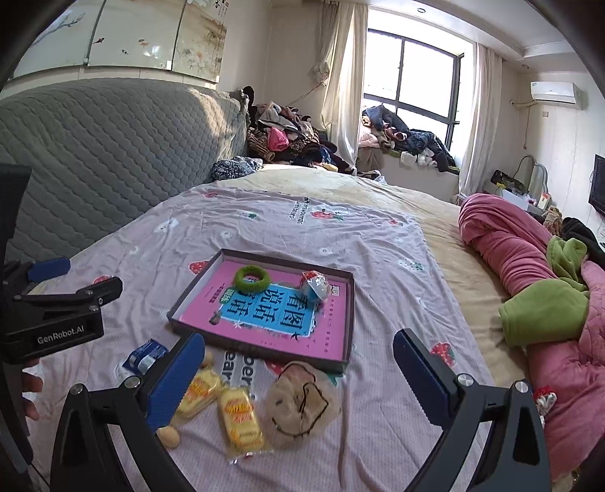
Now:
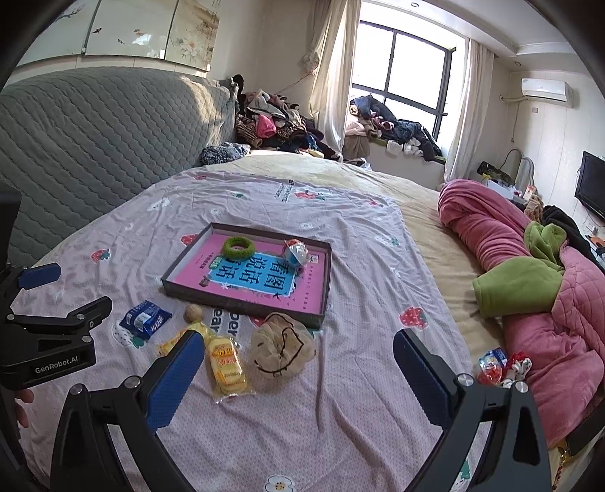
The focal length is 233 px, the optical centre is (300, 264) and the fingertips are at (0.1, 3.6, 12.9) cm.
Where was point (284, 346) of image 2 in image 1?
[305, 401]
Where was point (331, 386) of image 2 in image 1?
[355, 440]
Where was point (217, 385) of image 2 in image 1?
[232, 443]
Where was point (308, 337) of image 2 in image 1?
[332, 390]
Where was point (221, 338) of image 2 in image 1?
[234, 391]
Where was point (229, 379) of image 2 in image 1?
[244, 439]
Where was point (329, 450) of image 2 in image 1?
out of view
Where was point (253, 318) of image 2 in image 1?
[269, 363]
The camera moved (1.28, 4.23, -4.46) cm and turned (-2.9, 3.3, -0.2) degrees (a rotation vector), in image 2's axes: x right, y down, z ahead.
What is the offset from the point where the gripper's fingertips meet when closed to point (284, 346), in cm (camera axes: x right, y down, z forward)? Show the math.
Same point in image 1: (305, 401)
Lens distortion: too large to triangulate
Depth ~ 28.6 cm
Right of the camera ~ -2.1 cm
Down from the camera ~ 10.5 cm
Offset = (right, down, depth) - fingertips = (-2.1, 10.5, 28.6) - (0.1, 3.6, 12.9) = (-2.2, 6.9, 15.7) cm
Is that point where the fingertips would close? no
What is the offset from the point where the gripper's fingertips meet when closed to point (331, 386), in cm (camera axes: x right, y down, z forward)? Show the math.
Same point in image 1: (355, 440)
Lens distortion: too large to triangulate
Depth ~ 28.0 cm
Right of the camera ~ 4.2 cm
Down from the camera ~ 16.4 cm
Offset = (right, down, depth) - fingertips = (4.2, 16.4, 28.0) - (0.1, 3.6, 12.9) = (4.1, 12.8, 15.1) cm
Is that point where the fingertips would close? no
